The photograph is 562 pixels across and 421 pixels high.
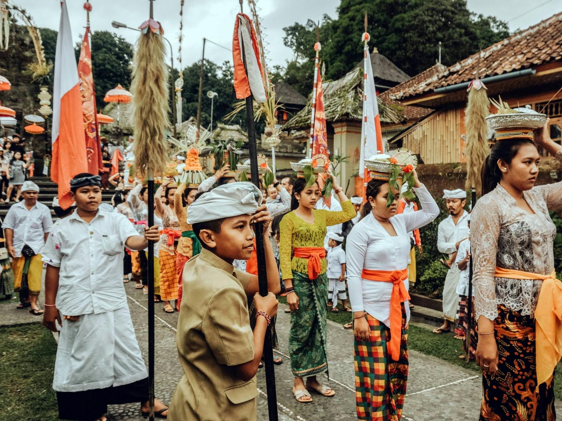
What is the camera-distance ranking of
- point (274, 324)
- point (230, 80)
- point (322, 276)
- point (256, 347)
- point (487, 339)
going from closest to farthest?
1. point (256, 347)
2. point (487, 339)
3. point (322, 276)
4. point (274, 324)
5. point (230, 80)

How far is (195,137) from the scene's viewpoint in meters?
5.04

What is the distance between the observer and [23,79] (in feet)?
91.8

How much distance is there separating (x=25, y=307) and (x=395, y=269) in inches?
279

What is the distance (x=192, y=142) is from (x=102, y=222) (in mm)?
1612

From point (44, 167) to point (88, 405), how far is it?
23033 millimetres

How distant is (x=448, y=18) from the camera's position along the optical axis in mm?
27197

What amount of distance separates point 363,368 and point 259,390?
1719mm

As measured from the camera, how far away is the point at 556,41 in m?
9.39

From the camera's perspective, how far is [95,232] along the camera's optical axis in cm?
387

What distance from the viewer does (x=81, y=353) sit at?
3696mm

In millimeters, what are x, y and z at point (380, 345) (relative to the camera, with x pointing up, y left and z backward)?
(-936, -695, -3188)

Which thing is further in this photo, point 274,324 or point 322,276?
point 274,324

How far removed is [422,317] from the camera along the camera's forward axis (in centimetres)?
728

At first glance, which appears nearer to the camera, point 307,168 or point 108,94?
point 307,168

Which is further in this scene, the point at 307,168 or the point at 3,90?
the point at 3,90

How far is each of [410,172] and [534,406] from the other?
180cm

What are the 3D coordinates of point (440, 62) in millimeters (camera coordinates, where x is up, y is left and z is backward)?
(8056, -8698, -24734)

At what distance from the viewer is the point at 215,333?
187 cm

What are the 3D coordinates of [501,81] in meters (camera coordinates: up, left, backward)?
(2.84, -4.86, -9.89)

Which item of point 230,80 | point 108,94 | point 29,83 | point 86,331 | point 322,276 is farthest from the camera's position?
point 230,80

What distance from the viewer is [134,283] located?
10497mm

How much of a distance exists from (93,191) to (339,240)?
4.99 m
